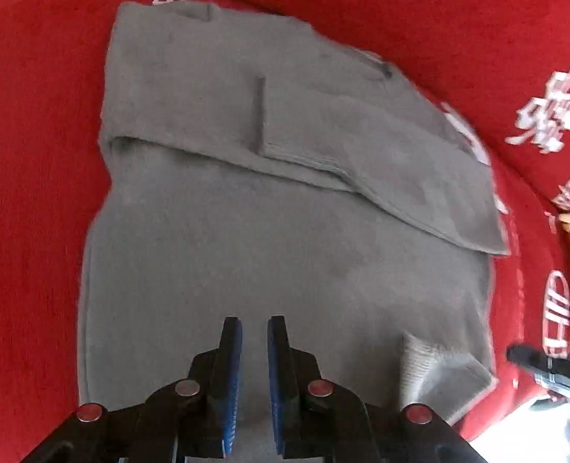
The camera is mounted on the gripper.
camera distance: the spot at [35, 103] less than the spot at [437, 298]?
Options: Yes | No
Yes
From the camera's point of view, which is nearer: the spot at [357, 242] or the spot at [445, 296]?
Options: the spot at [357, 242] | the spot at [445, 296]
the spot at [357, 242]
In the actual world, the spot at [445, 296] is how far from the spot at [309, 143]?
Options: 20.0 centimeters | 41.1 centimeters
20.0 centimeters
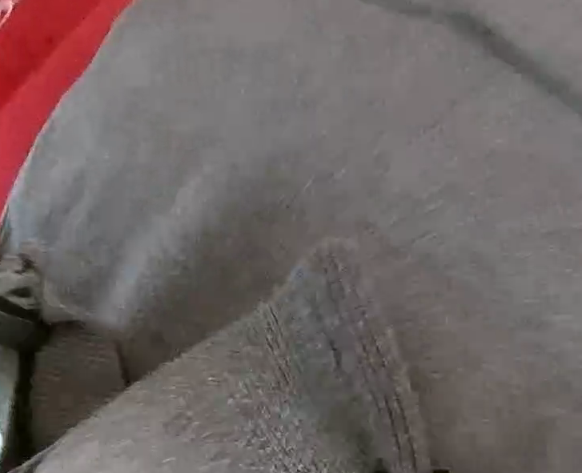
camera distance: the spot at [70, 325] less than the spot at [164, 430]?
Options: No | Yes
No
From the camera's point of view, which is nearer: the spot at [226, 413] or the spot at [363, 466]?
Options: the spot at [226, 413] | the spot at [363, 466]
the spot at [363, 466]
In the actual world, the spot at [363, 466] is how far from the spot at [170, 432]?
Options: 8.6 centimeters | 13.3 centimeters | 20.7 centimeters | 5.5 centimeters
5.5 centimeters
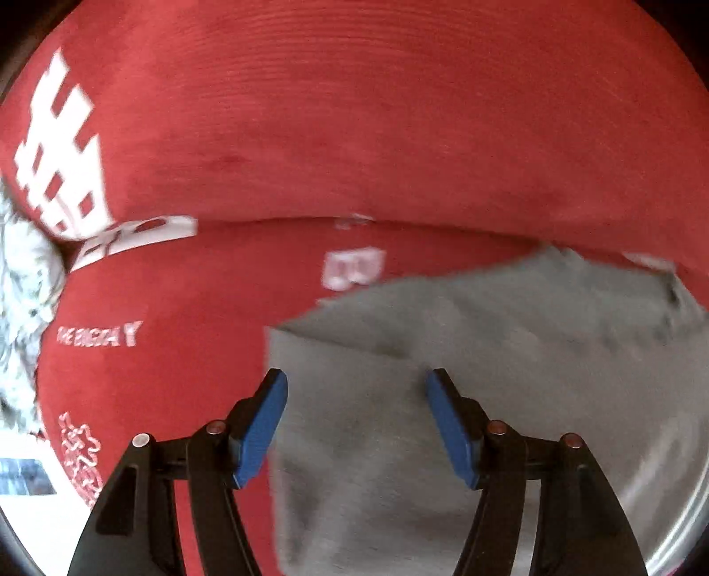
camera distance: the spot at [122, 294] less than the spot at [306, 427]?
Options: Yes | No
No
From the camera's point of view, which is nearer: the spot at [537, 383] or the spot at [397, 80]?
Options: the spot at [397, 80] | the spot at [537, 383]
the spot at [397, 80]
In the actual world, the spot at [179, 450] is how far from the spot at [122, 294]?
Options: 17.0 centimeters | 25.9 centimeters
25.9 centimeters
